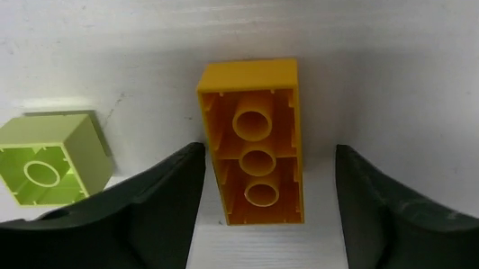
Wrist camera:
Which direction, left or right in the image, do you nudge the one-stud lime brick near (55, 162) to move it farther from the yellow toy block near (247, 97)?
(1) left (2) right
(1) left
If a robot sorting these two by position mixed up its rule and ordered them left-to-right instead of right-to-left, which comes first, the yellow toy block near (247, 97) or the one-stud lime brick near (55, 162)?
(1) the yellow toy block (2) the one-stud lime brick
(2) the one-stud lime brick
